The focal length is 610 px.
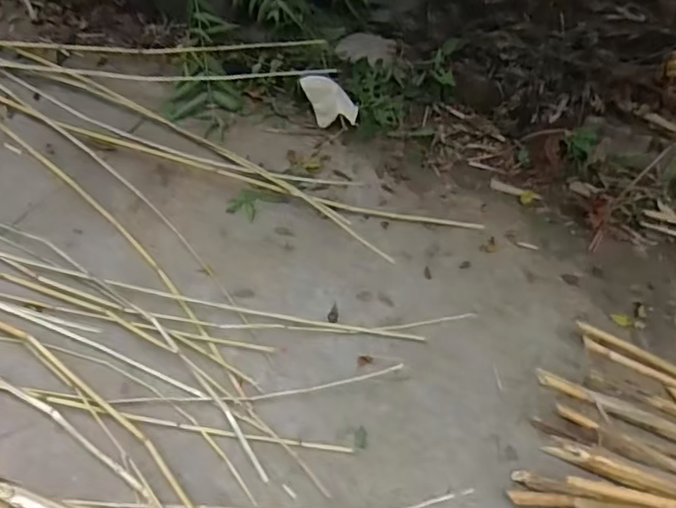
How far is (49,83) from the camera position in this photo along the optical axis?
4.758 feet

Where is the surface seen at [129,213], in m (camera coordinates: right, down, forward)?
(-0.411, -0.079, 1.192)

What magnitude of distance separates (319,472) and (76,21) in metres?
1.40

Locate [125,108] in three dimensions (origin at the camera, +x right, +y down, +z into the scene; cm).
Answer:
(-49.5, -33.8, 141.0)

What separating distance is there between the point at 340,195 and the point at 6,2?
1148 millimetres

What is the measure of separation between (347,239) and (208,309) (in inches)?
12.15

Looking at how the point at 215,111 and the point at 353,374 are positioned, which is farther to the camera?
the point at 215,111

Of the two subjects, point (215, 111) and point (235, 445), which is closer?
point (235, 445)

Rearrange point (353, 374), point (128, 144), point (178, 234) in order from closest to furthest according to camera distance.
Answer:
point (353, 374) → point (178, 234) → point (128, 144)

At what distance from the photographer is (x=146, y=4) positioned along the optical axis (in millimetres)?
1661

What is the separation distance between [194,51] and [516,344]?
1.01 metres

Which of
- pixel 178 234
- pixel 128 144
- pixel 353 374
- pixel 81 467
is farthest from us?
pixel 128 144

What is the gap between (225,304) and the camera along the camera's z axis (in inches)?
41.50

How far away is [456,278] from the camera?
3.729 feet

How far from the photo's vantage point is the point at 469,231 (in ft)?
4.09

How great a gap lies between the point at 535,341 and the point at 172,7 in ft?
3.98

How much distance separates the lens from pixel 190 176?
1267 millimetres

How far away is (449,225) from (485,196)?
12.2 cm

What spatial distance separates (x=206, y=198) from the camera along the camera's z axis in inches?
48.46

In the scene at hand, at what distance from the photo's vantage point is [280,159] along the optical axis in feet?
4.42

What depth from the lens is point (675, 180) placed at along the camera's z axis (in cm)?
135.0

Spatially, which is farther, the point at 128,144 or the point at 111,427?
the point at 128,144

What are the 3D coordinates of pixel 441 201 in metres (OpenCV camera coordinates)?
(0.221, -0.111, 1.286)
